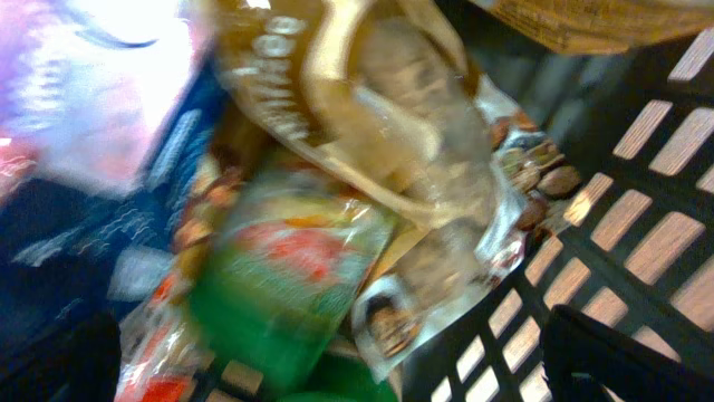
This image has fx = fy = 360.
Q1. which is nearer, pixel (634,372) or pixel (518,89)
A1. Pixel (634,372) sits closer.

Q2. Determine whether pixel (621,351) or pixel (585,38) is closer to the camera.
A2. That would be pixel (621,351).

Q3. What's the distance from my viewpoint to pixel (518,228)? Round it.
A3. Roughly 18 cm.

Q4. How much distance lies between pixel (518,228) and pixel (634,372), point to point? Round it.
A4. Roughly 12 cm in a straight line.

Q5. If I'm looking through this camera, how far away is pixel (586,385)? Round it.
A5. The camera is 8 cm from pixel (586,385).

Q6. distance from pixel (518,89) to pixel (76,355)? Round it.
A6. Close to 19 cm.

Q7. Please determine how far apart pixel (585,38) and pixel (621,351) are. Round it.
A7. ~12 cm

